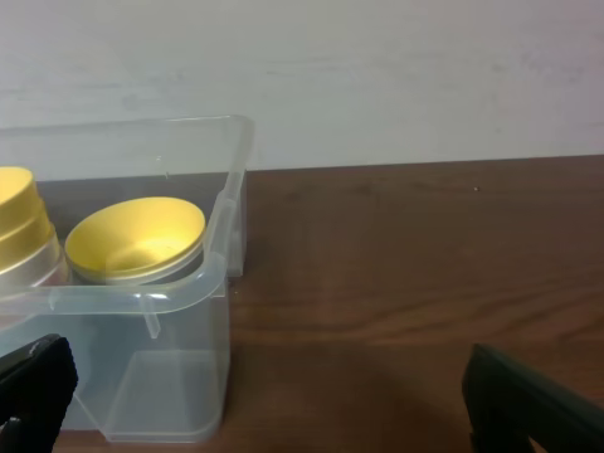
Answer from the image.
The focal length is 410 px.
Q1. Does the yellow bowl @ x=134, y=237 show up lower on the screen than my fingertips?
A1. No

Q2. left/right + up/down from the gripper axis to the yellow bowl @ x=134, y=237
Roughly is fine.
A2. Left: 13 cm / down: 10 cm

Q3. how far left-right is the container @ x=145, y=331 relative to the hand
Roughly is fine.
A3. Left: 6 cm

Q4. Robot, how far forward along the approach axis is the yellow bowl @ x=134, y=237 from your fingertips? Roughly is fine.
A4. About 28 cm

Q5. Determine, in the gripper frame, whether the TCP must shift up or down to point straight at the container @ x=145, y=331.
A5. Down

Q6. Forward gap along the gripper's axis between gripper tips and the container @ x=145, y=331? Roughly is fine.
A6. About 8 cm

